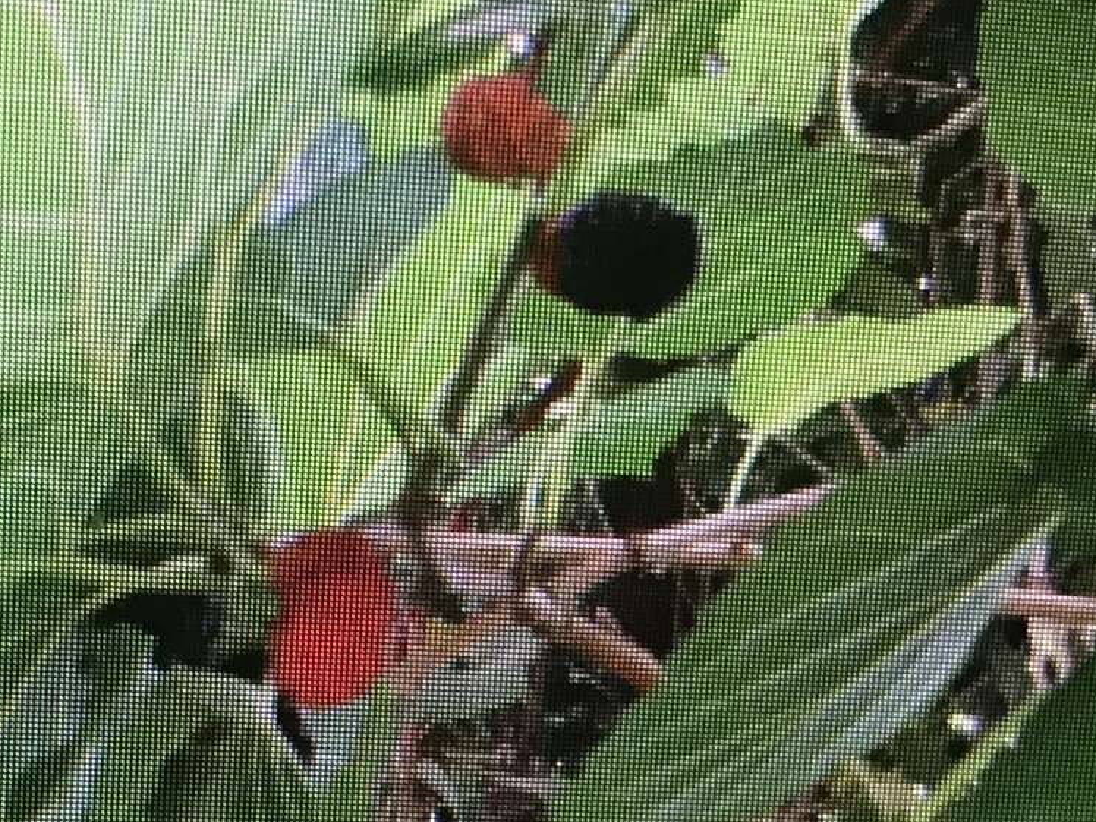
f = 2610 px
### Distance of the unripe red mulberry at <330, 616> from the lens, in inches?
10.8 inches

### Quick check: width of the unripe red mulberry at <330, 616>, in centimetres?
1.3 centimetres

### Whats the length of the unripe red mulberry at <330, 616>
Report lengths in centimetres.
2.0 centimetres

